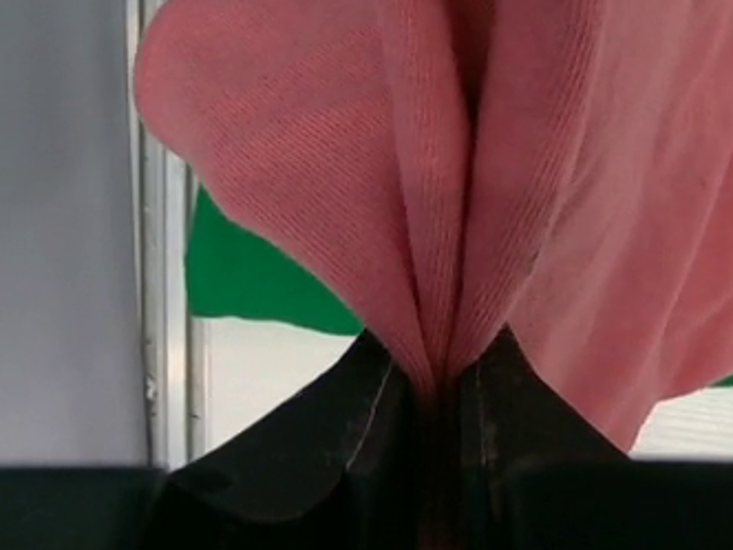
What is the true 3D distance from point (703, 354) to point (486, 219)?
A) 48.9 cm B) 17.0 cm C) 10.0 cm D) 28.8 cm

B) 17.0 cm

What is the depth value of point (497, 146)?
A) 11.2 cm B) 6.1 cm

A) 11.2 cm

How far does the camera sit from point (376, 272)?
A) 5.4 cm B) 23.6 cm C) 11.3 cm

C) 11.3 cm

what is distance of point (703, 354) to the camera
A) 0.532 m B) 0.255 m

B) 0.255 m

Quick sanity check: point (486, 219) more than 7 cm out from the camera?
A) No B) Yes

B) Yes

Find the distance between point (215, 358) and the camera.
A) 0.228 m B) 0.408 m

B) 0.408 m

